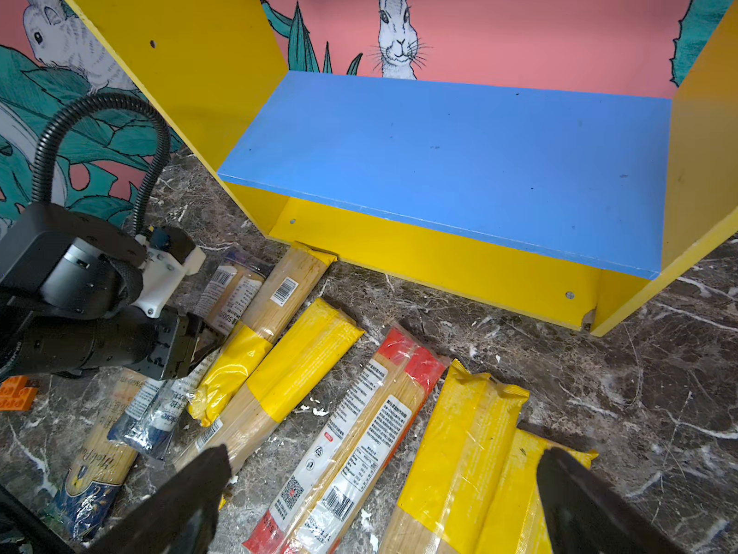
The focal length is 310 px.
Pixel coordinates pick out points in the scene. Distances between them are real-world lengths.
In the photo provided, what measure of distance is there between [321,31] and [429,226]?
41.1 cm

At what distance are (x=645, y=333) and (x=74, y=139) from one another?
95.2 cm

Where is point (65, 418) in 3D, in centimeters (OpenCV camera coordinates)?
(-45.2, 19.7, 47.4)

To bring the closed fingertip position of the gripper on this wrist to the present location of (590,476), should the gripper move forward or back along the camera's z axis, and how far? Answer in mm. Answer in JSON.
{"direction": "back", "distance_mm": 19}

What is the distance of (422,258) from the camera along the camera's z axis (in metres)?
0.451

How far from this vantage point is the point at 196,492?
0.079 meters

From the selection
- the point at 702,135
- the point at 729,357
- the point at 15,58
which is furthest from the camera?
the point at 15,58

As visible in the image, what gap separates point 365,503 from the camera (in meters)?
0.339

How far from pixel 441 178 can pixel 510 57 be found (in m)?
0.257

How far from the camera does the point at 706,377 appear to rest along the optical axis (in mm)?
319

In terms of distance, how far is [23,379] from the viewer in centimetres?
50.4

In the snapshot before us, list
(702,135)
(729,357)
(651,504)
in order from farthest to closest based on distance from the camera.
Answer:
(729,357) > (651,504) > (702,135)

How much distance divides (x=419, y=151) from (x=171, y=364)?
0.343m

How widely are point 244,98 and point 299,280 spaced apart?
240mm

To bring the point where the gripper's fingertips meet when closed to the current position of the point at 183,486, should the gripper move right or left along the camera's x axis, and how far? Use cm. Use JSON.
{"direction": "left", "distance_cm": 5.0}

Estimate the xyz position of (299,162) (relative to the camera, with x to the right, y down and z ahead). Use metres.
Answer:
(-0.087, -0.133, 0.395)

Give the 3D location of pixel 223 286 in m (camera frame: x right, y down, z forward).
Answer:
(-0.228, 0.014, 0.495)

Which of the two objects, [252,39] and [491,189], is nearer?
[491,189]

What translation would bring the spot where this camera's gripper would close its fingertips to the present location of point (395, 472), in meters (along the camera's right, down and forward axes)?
(0.026, 0.154, 0.252)

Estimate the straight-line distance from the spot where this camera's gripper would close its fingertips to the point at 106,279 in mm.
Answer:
253

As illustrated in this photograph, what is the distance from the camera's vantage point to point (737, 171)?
7.35 inches

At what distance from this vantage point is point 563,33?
1.310 ft

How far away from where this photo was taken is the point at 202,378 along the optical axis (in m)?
0.416

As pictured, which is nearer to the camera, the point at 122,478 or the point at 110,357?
the point at 110,357

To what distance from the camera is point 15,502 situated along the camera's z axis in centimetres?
43.2

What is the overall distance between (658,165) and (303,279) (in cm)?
41.9

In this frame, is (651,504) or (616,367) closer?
(651,504)
